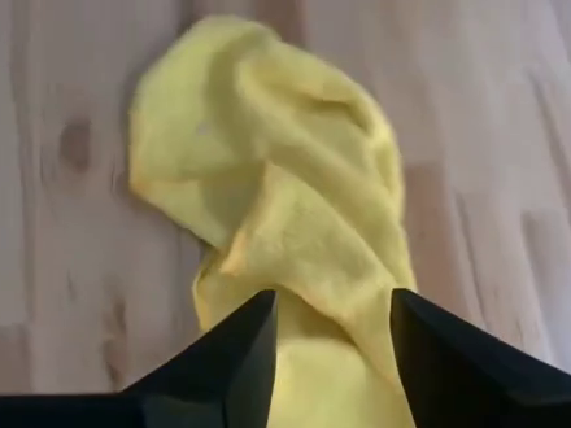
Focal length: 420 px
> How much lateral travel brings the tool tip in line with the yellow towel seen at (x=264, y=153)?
Should be 3.1 centimeters left.
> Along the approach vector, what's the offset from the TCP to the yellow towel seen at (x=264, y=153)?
17.5 centimeters in the pointing direction.
